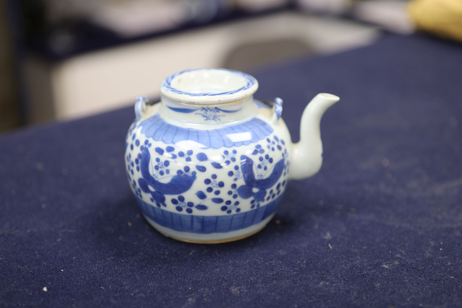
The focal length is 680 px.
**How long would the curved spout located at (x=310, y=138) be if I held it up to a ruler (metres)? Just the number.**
0.067

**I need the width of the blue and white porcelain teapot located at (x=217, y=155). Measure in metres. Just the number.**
0.156

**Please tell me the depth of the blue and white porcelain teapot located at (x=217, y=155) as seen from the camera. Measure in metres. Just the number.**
0.462

